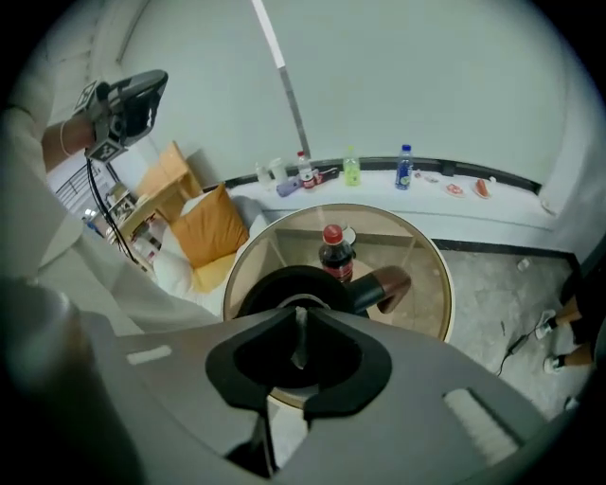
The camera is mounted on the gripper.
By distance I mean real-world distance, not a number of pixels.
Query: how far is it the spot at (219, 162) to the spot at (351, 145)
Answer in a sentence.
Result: As the crow flies, the spot at (219, 162) to the spot at (351, 145) is 40.4 in.
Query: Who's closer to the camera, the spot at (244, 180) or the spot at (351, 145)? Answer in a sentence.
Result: The spot at (244, 180) and the spot at (351, 145) differ in depth, and the closer of them is the spot at (351, 145).
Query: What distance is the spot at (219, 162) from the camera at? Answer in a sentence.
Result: From the lens, the spot at (219, 162) is about 39.8 in away.
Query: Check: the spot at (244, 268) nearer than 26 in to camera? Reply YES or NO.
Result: YES.
